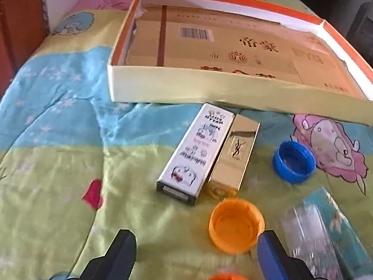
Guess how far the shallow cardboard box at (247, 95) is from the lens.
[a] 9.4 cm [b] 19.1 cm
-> b
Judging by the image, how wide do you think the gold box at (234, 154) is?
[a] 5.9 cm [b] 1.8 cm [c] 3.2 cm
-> b
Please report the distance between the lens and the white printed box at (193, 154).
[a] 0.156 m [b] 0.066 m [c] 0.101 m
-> a
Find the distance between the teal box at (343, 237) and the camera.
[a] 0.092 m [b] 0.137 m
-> b
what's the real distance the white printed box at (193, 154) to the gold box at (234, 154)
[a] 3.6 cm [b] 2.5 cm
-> b
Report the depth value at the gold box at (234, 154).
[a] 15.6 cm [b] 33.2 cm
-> a
